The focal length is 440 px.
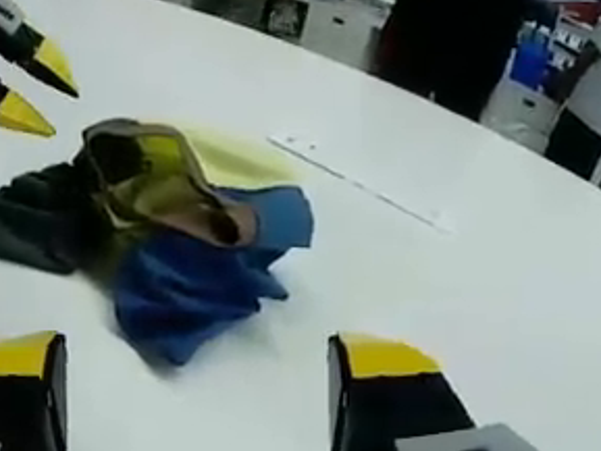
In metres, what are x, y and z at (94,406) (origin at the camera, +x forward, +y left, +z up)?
(0.240, 0.120, -0.120)

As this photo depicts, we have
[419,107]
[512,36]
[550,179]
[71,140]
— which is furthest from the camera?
[512,36]

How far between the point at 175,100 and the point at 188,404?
0.489 metres

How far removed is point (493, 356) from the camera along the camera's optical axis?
39.0 cm

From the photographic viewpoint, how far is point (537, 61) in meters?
2.032

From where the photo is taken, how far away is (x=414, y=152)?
0.742m

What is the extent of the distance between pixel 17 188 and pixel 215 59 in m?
0.620

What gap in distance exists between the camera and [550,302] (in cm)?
49.1

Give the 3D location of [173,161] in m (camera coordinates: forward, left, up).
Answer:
(0.325, 0.097, 0.049)

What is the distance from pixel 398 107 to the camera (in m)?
0.944

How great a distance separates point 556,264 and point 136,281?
0.567 metres

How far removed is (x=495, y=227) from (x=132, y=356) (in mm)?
523

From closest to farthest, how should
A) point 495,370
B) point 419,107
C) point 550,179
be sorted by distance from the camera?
point 495,370
point 550,179
point 419,107

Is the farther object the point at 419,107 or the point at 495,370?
the point at 419,107

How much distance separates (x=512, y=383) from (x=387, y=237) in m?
0.222

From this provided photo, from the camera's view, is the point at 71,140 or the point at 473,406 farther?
the point at 71,140

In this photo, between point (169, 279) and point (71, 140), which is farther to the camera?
point (71, 140)

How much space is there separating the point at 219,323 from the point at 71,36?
2.471 ft

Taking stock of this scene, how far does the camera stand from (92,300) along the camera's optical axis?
0.304 meters

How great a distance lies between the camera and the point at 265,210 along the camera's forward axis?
0.330 metres

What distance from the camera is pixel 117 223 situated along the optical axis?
0.320 meters

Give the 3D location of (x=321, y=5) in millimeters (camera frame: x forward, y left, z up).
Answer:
(2289, -162, 1233)

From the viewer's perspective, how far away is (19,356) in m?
0.087
